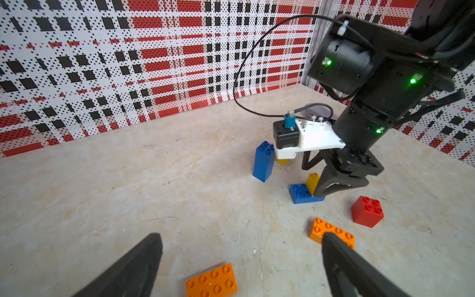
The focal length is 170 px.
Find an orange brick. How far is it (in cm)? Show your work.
Pixel: (212, 280)
Edge pixels: (185, 286), (235, 278)
Size in the image = √((235 - 185)² + (286 - 278)²) = 51 px
Actual size ≈ 6.5 cm
Distance = focal length × actual size / size in the image = 170 × 6.5 / 51 = 21.7 cm
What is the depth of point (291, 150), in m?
0.233
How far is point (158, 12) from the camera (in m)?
0.428
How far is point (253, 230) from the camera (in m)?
0.291
